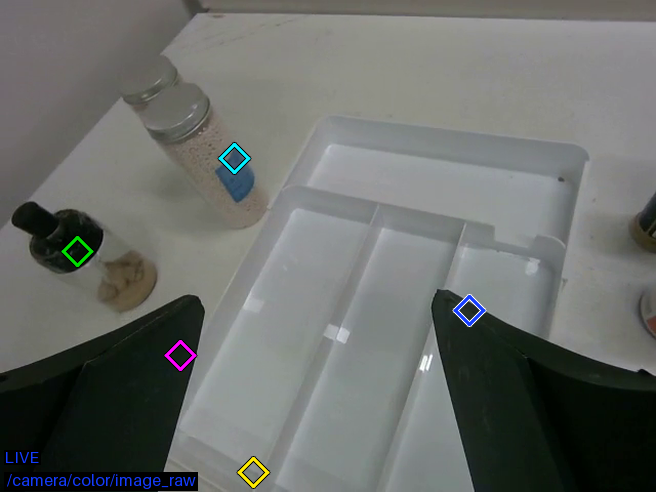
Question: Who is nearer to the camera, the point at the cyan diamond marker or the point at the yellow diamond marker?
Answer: point at the yellow diamond marker

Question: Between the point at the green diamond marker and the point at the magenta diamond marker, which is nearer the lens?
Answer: point at the magenta diamond marker

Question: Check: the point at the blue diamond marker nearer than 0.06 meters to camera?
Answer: no

